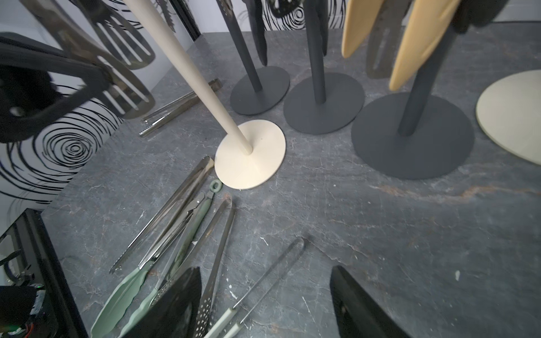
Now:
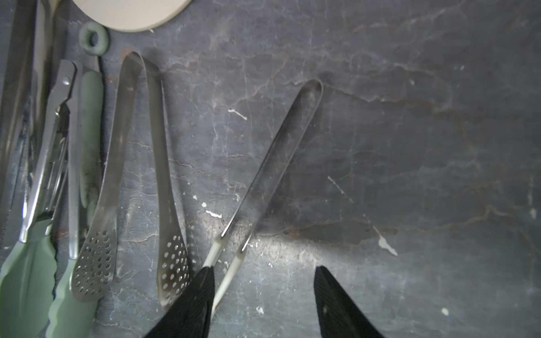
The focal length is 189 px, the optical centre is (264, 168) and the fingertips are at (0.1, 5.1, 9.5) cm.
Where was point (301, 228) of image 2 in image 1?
[279, 327]
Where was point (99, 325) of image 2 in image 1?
out of view
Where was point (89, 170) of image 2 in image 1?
[186, 243]
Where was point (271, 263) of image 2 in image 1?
out of view
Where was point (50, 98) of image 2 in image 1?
[188, 205]
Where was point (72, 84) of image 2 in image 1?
[199, 203]
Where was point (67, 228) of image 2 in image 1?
[158, 271]
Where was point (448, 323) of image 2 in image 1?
out of view
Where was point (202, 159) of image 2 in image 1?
[239, 258]
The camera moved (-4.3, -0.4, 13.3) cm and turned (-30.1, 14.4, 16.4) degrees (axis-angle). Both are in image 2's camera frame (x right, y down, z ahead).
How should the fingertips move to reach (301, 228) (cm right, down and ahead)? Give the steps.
Same point in image 1: (279, 327)
Lens distortion: small, but non-square pixels can throw off triangulation
Depth by eye ≈ 13.8 cm
Right of the camera ≈ 2.7 cm
Down from the camera ≈ 4.1 cm
From the fingertips = (right, down, depth) - fingertips = (2.7, 4.1, 13.8) - (0.1, 5.1, 9.5) = (2.6, -1.0, 4.3) cm
Between the fingers? no
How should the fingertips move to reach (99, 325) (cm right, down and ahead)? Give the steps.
Same point in image 1: out of view, so can't triangulate
Depth by eye ≈ 17.4 cm
Right of the camera ≈ -15.2 cm
Down from the camera ≈ 13.5 cm
From the fingertips = (right, down, depth) - fingertips = (-15.2, 13.5, 17.4) - (0.1, 5.1, 9.5) = (-15.3, 8.4, 7.9) cm
Between the fingers? no
